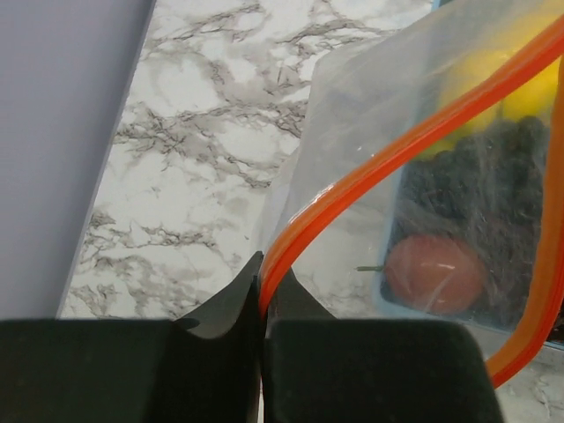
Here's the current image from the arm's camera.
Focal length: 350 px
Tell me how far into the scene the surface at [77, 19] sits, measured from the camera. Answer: 16.7 inches
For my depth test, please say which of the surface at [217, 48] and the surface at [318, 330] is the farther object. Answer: The surface at [217, 48]
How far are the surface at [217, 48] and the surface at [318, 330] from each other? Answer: 18.9 inches
